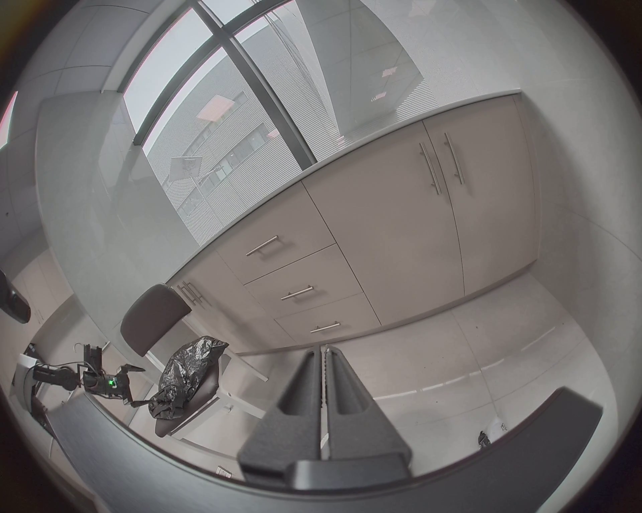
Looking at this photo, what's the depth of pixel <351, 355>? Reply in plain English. I'd estimate 78.0 centimetres.
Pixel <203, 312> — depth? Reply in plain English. 86.9 centimetres from the camera.
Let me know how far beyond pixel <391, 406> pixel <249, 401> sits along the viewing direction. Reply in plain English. 29.1 centimetres.
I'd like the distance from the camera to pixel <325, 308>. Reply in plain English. Pixel <325, 308> sits about 69.7 centimetres away.
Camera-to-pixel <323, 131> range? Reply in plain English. Around 72.6 centimetres.
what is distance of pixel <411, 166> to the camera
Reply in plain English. Depth: 39.3 centimetres.
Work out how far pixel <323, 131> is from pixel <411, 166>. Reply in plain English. Approximately 54.6 centimetres.
